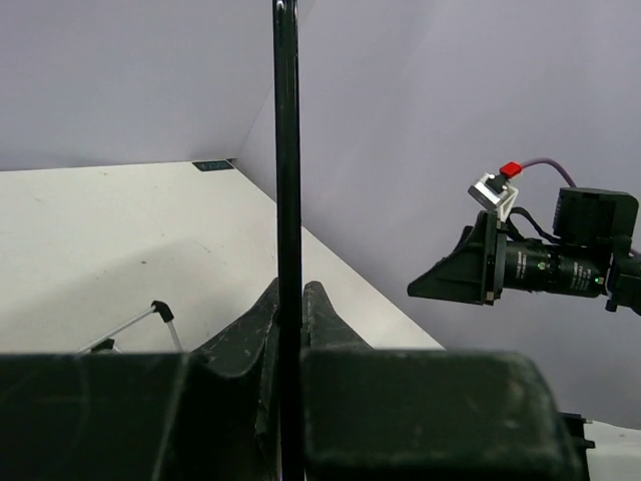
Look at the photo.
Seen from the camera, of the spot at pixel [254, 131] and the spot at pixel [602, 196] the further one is the spot at pixel [254, 131].
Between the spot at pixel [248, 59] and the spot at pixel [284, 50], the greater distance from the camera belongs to the spot at pixel [248, 59].
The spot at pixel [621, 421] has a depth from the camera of 70.9 centimetres.
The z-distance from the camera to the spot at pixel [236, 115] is 85.6 centimetres.
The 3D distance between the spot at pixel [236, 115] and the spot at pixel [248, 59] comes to 12.8 centimetres.
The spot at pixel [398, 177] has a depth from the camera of 79.0 centimetres.
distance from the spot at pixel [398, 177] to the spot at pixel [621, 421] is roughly 60.6 centimetres
